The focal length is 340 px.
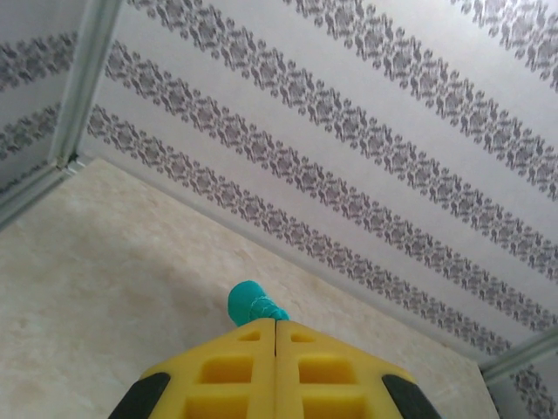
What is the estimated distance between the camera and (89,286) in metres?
0.51

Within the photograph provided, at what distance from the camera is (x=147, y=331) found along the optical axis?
50.8cm

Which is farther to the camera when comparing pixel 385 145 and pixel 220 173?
pixel 220 173

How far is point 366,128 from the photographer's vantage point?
634mm

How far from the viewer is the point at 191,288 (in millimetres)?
607

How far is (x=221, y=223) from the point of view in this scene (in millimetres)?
775

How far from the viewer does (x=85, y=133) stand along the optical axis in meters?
0.69

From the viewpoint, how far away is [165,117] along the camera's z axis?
0.66 meters

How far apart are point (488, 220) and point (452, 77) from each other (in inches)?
12.56

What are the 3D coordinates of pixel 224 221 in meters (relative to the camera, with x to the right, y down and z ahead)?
(-0.110, 0.020, 0.776)

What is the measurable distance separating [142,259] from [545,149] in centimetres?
75.3

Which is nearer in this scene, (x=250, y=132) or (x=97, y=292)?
(x=97, y=292)

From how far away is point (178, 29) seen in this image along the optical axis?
0.57 m

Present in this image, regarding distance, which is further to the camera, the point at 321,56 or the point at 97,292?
the point at 321,56

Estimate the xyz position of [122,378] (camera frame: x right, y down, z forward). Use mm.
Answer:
(-197, 217, 445)

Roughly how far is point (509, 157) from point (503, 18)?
9.58 inches

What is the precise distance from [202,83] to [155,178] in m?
0.23

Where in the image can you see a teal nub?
(251, 304)
